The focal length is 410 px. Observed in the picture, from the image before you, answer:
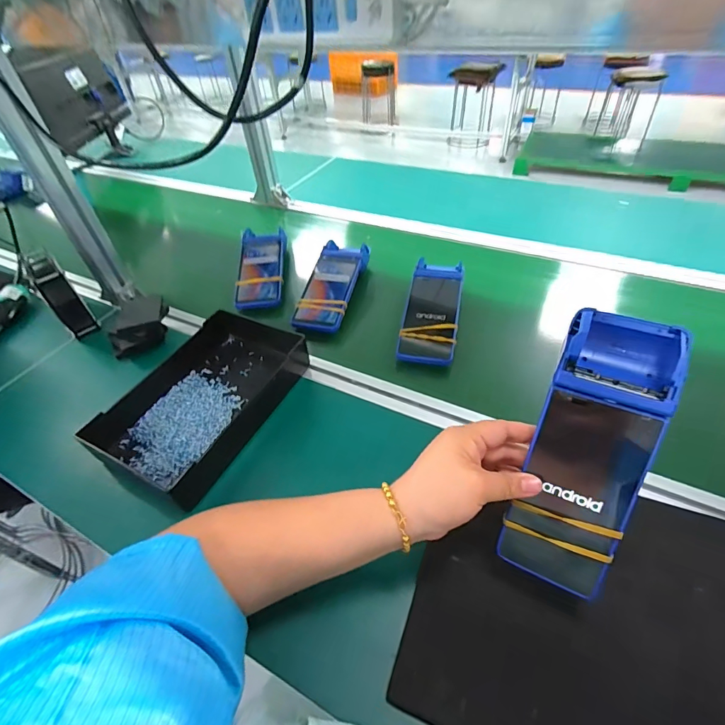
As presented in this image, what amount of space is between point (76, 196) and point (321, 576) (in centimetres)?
65.9

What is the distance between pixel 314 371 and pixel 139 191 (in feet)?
4.14

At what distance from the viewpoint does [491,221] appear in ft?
4.67

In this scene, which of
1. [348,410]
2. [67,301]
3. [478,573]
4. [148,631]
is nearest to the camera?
[148,631]

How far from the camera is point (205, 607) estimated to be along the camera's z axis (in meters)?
0.28

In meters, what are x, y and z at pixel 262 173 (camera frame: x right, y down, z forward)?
(-0.234, -0.441, 0.946)

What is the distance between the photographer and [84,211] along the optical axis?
62.9cm

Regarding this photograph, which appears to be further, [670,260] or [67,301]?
[670,260]

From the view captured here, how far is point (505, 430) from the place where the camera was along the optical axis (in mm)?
346

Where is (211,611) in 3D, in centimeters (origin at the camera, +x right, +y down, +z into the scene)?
(-10.6, 17.4, 28.4)

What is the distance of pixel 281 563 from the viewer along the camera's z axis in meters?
0.30

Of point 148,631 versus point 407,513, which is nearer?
point 148,631

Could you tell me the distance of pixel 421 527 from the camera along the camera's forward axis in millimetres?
317

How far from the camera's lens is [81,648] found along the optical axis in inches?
8.83

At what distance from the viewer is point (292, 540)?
31.0cm

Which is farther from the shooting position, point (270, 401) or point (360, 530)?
point (270, 401)

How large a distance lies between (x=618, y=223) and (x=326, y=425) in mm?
1264

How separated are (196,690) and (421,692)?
7.58 inches

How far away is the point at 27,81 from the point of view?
1.06 m

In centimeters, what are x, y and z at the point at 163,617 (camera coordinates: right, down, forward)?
(-12.4, 15.9, 25.3)

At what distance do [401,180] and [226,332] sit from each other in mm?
897

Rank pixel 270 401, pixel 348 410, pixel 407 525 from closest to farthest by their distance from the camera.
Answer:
pixel 407 525 < pixel 270 401 < pixel 348 410

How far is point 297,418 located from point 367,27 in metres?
0.45
